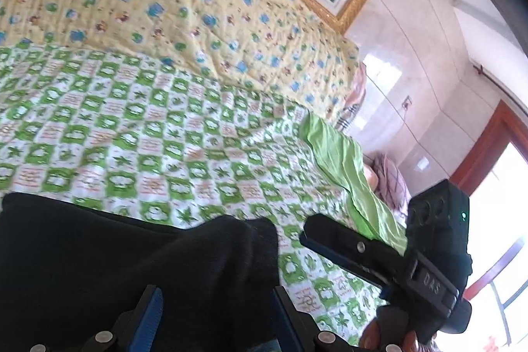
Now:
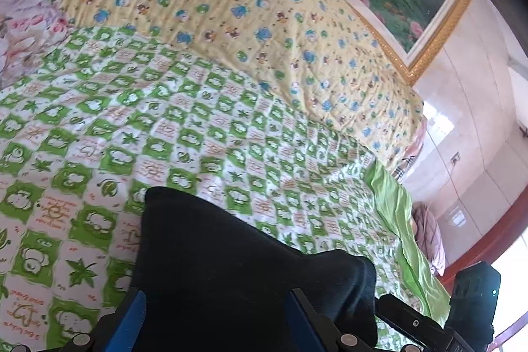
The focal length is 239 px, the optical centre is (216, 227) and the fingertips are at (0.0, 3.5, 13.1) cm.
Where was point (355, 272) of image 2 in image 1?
[227, 241]
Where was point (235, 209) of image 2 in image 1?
[114, 196]
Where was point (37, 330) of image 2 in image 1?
out of view
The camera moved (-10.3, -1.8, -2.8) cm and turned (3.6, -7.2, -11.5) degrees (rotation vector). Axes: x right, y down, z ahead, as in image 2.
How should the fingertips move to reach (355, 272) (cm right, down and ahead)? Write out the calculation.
Same point in image 1: (227, 241)
Lens distortion: too large to triangulate
Depth by eye: about 19.6 cm
Right of the camera: about 13.2 cm
Down from the camera: about 4.3 cm
From the fingertips = (right, down, depth) - fingertips = (13.2, 4.3, 19.6) - (0.0, 3.5, 13.1) = (13.2, 0.8, 6.5) cm
Between the fingers? no
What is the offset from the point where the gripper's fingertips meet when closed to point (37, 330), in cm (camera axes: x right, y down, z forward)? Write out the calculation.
Same point in image 1: out of view, so can't triangulate
Depth by eye: about 12.4 cm
Right of the camera: about -12.9 cm
Down from the camera: about 7.4 cm
From the fingertips = (right, down, depth) - fingertips = (-12.9, 7.4, 12.4) - (0.0, 3.5, 13.1) = (-12.9, 3.9, -0.7) cm
Between the fingers? no
